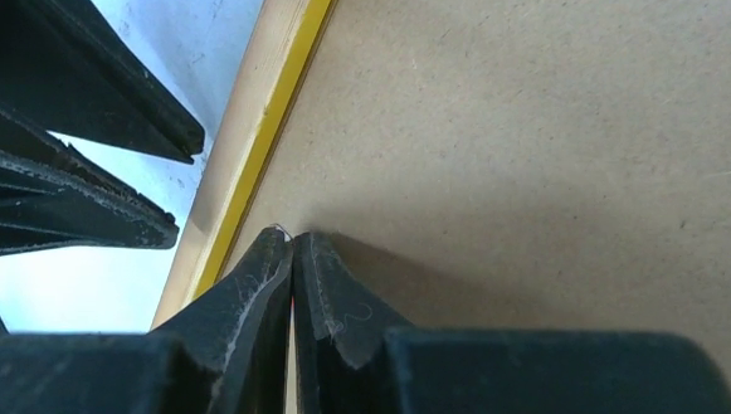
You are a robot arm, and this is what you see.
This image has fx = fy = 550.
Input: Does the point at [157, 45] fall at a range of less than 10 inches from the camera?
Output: yes
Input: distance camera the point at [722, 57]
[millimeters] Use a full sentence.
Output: The point at [722, 57] has a depth from the camera of 91 millimeters.
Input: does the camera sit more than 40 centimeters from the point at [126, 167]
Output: no
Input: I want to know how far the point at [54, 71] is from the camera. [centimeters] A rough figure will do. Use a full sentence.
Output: The point at [54, 71] appears at a camera distance of 15 centimeters.
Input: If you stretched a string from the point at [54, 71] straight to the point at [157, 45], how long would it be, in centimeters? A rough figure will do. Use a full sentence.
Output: The direct distance between the point at [54, 71] and the point at [157, 45] works out to 6 centimeters.
